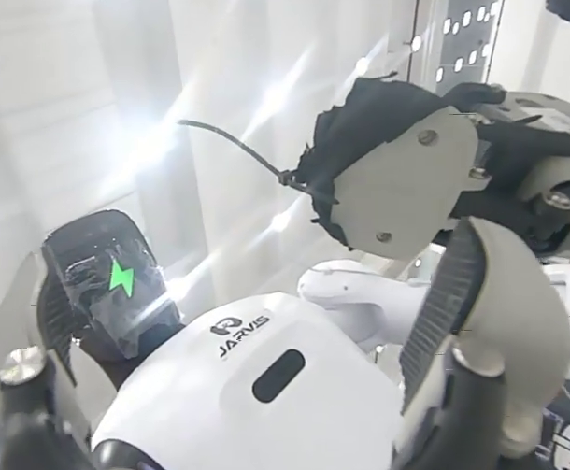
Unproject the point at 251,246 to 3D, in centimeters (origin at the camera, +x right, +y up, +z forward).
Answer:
(-40.3, -11.8, 464.9)

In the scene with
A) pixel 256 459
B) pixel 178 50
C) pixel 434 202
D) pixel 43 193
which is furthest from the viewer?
pixel 178 50

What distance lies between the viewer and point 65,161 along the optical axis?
2271 mm

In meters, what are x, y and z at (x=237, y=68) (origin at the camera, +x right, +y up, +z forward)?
(-0.423, 1.421, 3.490)

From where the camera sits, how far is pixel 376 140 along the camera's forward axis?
178mm

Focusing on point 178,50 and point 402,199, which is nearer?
point 402,199

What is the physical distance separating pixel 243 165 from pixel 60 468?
405.8 centimetres

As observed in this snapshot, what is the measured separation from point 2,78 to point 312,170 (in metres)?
2.302

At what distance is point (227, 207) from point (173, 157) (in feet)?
2.856

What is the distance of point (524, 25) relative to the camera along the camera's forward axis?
18.589 ft

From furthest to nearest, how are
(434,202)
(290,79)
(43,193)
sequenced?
(290,79)
(43,193)
(434,202)

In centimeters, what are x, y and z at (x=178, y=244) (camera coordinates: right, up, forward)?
(-100.6, -8.2, 379.7)

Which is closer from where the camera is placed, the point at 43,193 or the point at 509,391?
the point at 509,391

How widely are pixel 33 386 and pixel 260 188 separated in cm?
442.7

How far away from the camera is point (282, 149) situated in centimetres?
445.6

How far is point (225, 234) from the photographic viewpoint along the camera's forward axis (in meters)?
4.093

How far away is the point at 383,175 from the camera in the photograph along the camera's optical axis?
0.591 ft

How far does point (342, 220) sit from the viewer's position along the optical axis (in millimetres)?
191

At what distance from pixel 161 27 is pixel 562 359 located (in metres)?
3.156

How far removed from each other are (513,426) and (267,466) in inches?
9.97

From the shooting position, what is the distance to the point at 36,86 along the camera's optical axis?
200.2 cm

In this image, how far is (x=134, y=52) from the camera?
279.3cm
